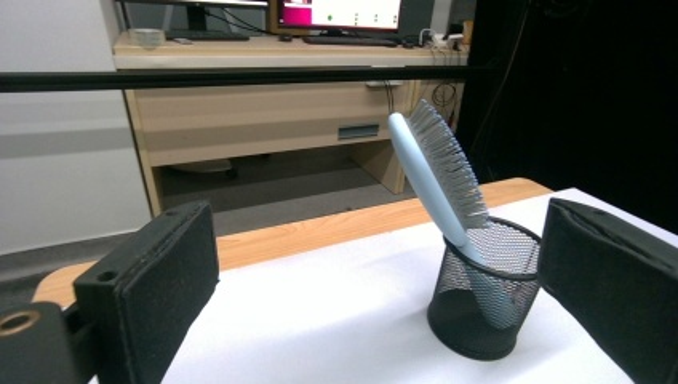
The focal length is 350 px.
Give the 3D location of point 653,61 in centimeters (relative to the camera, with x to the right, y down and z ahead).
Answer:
(98.4, -40.5, 107.6)

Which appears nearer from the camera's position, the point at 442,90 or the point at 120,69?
the point at 120,69

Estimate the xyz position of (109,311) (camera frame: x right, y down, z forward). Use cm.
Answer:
(-3.7, 2.0, 5.6)

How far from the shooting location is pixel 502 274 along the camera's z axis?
255 mm

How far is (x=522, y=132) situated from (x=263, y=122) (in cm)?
110.8

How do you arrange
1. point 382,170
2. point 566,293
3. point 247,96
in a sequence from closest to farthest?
point 566,293
point 247,96
point 382,170

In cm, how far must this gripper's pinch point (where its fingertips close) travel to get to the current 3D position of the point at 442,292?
22.7

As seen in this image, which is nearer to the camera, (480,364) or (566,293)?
(566,293)

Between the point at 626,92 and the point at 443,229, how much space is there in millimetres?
1323

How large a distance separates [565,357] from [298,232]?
32.8cm

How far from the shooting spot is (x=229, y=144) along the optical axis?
54.78 inches

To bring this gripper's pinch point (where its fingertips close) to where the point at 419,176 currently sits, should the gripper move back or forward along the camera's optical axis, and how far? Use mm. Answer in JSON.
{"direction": "forward", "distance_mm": 124}

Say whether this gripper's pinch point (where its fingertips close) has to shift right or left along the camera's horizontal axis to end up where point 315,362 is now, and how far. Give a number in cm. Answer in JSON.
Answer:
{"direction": "left", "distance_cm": 3.0}

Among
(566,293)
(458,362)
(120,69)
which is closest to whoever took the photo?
(566,293)

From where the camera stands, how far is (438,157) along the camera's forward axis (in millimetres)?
237

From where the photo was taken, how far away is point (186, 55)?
3.698 feet

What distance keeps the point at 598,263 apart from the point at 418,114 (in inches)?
7.30

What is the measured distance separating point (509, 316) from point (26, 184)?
1428 millimetres

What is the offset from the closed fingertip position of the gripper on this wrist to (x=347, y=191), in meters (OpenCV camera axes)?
(0.041, -0.006, 1.751)

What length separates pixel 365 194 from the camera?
1852mm

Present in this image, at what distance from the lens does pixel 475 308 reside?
0.28 m

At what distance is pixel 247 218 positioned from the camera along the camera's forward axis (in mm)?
1582

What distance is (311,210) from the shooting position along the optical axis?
1.68 m

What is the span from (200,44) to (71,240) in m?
0.87

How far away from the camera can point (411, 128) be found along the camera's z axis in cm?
24.1

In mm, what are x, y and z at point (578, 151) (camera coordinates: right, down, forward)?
(938, -156, 1343)
